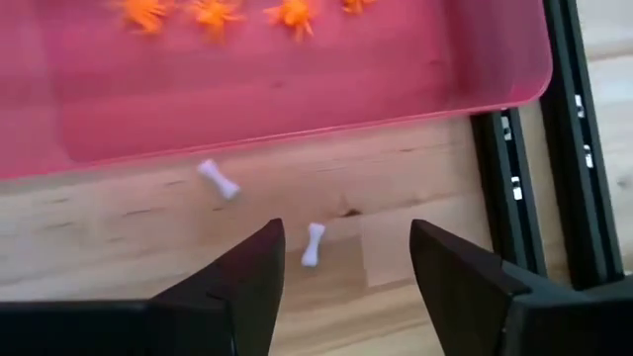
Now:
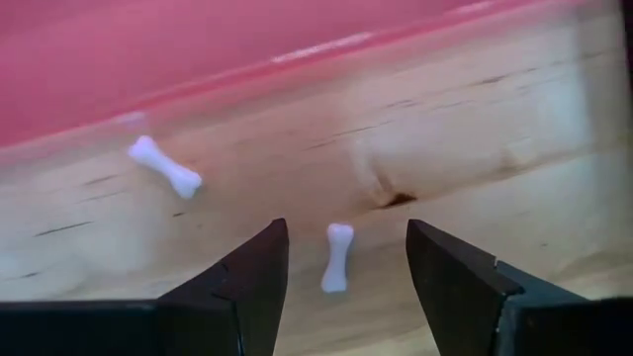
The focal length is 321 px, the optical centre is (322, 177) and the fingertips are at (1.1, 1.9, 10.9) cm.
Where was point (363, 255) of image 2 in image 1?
[329, 244]
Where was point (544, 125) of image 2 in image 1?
[434, 177]
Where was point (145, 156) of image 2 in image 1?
[207, 172]
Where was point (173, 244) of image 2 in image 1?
[210, 228]
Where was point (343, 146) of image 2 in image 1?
[322, 178]
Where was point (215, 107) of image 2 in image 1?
[254, 148]
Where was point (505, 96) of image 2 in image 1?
[414, 159]
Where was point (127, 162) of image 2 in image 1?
[193, 174]
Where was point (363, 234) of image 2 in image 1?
[330, 231]
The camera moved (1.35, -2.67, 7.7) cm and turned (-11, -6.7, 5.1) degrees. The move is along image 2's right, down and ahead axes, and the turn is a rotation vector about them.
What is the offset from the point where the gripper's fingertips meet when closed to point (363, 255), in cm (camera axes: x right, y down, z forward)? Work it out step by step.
Same point in image 1: (329, 244)
Lens distortion: small
Without the rotation = (329, 244) rotated by (11, 6.7, -5.1) degrees = (370, 179)
Disparity in y = 179 - 255 = -76 px
Pixels from centre = 179 - 177 = 2 px
Depth = (focal length × move down - pixels from centre × move ahead) / disparity = (321 × (-2.67) - 2 × 7.7) / (-76) = (-857.07 - 15.4) / (-76) = -872.47 / (-76) = 11.5 cm
Right of the camera = (x - centre x) × depth / focal length = (363 - 322) × 11.5 / 321 = 1.5 cm
Down from the camera = (y - centre y) × depth / focal length = (255 - 177) × 11.5 / 321 = 2.8 cm
Offset = (right, down, depth) - fingertips = (1.5, 2.8, 11.5) - (1.1, 1.9, 10.9) = (0.4, 0.9, 0.6) cm
Between the fingers? maybe
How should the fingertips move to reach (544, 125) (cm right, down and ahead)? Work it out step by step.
Same point in image 1: (434, 177)
Lens distortion: small
Without the rotation = (434, 177) rotated by (11, 6.7, -5.1) degrees = (478, 100)
Disparity in x = 478 - 544 = -66 px
Pixels from centre = 478 - 322 = 156 px
Depth = (focal length × move right - pixels from centre × move ahead) / disparity = (321 × 1.35 - 156 × 7.7) / (-66) = (433.35 - 1201.2) / (-66) = -767.85 / (-66) = 11.6 cm
Right of the camera = (x - centre x) × depth / focal length = (544 - 322) × 11.6 / 321 = 8.0 cm
Down from the camera = (y - centre y) × depth / focal length = (125 - 177) × 11.6 / 321 = -1.9 cm
Offset = (right, down, depth) - fingertips = (8.0, -1.9, 11.6) - (1.1, 1.9, 10.9) = (6.9, -3.8, 0.7) cm
Between the fingers? no
